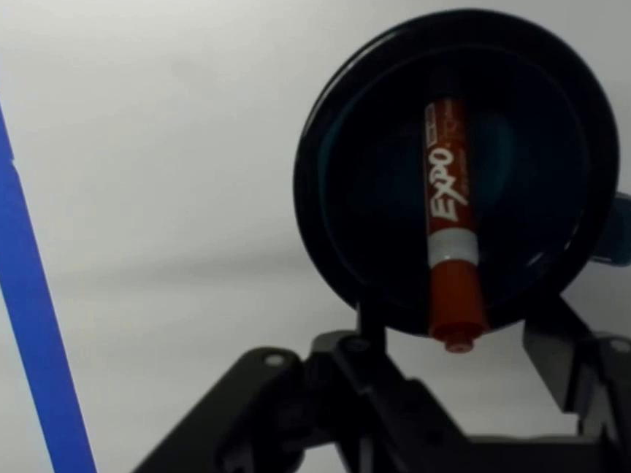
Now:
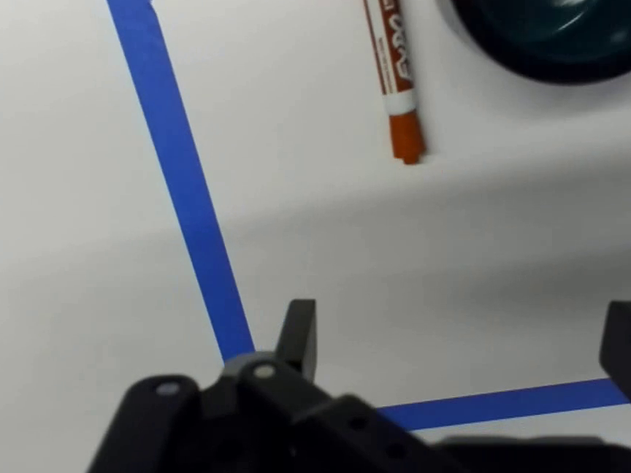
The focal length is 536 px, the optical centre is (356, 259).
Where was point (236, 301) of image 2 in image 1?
[91, 472]
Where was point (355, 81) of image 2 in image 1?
[235, 258]
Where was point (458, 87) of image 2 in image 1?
hidden
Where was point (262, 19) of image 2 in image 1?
[136, 188]
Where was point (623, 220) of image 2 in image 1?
[515, 415]
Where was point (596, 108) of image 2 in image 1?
hidden
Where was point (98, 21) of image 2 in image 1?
out of view
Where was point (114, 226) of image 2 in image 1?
out of view
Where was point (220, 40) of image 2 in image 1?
[88, 204]
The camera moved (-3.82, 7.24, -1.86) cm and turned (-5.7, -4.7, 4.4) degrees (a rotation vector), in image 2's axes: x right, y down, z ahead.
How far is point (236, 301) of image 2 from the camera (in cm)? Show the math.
In image 1: (91, 472)
Lens distortion: small
With the camera's turn undone = (91, 472) rotated by (5.7, 4.7, -4.4) degrees = (165, 423)
Shift in y = 423 - 301 = 122 px
Pixels from centre = 423 - 259 = 164 px
Depth = (focal length × move down - pixels from centre × move ahead) / shift = (536 × 7.24 - 164 × (-1.86)) / 122 = (3880.64 - (-305.04)) / 122 = 4185.68 / 122 = 34.3 cm
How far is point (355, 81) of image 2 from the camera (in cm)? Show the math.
In image 1: (235, 258)
Lens distortion: small
With the camera's turn undone = (235, 258) rotated by (5.7, 4.7, -4.4) degrees = (278, 212)
Shift in y = 212 - 81 = 131 px
Pixels from centre = 212 - 259 = -47 px
Depth = (focal length × move down - pixels from centre × move ahead) / shift = (536 × 7.24 - (-47) × (-1.86)) / 131 = (3880.64 - 87.42) / 131 = 3793.22 / 131 = 29.0 cm
